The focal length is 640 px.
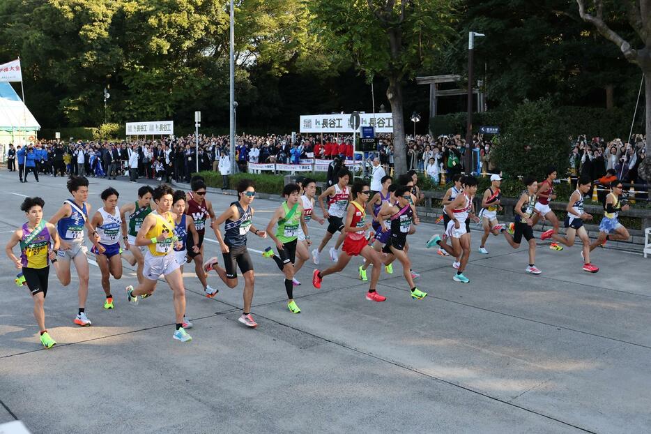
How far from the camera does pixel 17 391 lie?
597 centimetres

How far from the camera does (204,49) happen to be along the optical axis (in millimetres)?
53562

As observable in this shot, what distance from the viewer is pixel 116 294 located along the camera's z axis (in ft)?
31.5

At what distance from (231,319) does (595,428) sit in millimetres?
4640

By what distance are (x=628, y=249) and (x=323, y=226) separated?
7297 mm

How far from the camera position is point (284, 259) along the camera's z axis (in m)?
8.58

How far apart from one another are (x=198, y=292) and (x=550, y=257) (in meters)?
7.21

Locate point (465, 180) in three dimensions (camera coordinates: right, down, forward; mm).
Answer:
(2386, -622, 10844)

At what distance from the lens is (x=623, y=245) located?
14.1 metres

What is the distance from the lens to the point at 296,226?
9047mm

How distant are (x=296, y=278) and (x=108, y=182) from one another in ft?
74.3

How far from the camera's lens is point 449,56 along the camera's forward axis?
28.2 metres

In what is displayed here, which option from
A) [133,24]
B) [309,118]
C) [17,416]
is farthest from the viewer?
[133,24]

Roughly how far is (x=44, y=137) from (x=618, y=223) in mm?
53607

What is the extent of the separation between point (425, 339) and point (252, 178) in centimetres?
1813

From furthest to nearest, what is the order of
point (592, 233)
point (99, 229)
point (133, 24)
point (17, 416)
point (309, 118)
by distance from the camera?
point (133, 24)
point (309, 118)
point (592, 233)
point (99, 229)
point (17, 416)

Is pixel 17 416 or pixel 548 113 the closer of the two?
pixel 17 416

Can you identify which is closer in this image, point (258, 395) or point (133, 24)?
point (258, 395)

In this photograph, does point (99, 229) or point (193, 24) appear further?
point (193, 24)

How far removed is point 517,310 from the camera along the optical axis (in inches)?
351

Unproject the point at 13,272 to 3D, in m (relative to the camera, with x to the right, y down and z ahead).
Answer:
(-5.42, 0.96, 11.09)

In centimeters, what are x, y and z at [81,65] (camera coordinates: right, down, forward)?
(-1852, -1153, 4853)

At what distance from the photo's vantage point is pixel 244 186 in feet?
27.3
